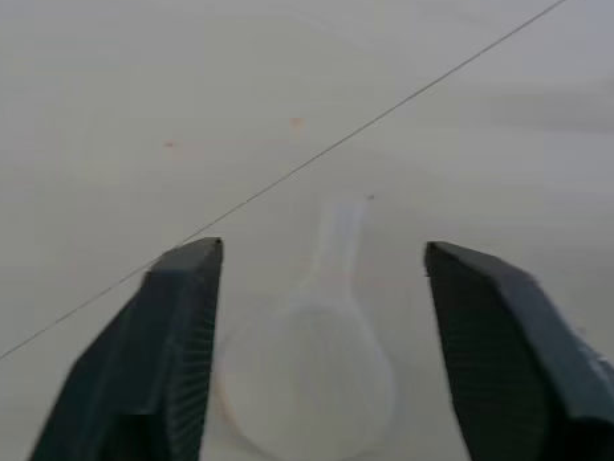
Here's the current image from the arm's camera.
| point (329, 123) observed depth | 29.3 cm |
| point (366, 188) distance from the funnel at (310, 370) | 11.0 cm |
| distance from camera to the funnel at (310, 370) | 16.6 cm |
| point (353, 101)-point (268, 441) closer to camera | Point (268, 441) |
